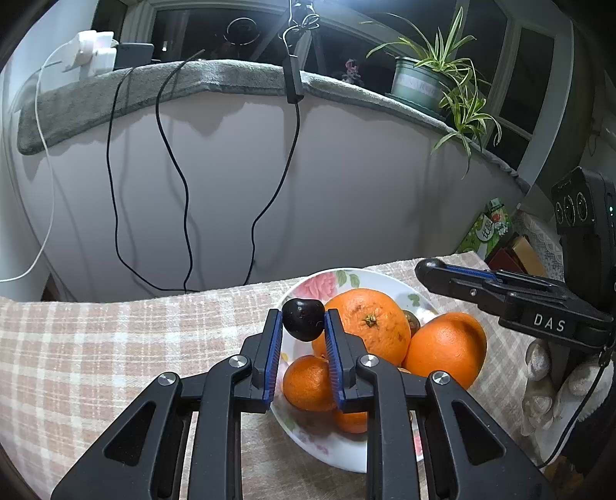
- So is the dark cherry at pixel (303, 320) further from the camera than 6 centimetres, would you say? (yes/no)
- yes
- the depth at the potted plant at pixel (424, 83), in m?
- roughly 0.340 metres
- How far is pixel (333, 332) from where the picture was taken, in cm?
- roughly 10.0 centimetres
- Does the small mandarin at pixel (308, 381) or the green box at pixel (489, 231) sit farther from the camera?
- the green box
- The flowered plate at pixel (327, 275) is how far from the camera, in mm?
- roughly 211 millimetres
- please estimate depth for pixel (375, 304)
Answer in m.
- roughly 0.155 metres
